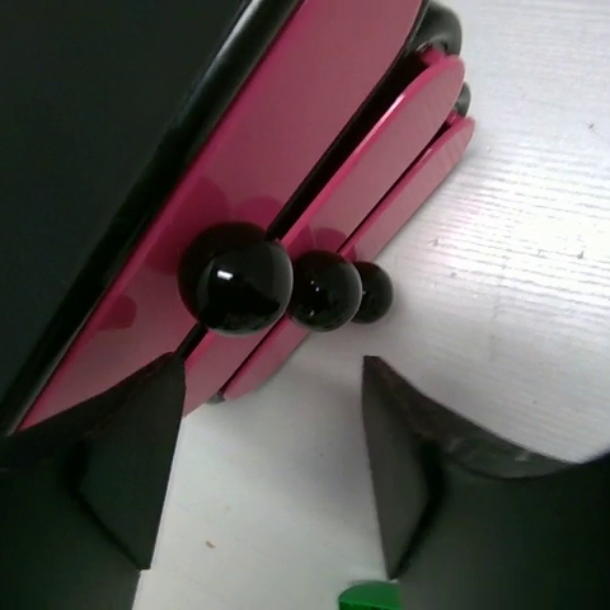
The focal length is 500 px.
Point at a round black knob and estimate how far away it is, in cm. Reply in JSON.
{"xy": [235, 276], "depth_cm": 12.0}
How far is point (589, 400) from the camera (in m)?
0.234
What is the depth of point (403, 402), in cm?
10.3
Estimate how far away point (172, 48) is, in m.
0.100
